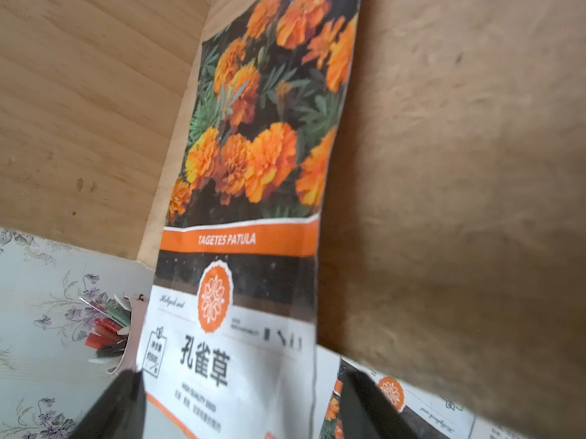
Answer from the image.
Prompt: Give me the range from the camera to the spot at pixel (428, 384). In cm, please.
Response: 7.4 centimeters

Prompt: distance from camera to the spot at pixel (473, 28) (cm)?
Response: 8.4 centimeters

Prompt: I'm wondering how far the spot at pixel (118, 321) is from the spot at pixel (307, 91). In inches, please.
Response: 18.6 inches

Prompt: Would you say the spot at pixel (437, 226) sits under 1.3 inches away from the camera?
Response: no

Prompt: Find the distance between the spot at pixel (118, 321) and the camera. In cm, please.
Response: 47.8 centimeters

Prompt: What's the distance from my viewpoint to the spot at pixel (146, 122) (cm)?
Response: 20.5 centimeters

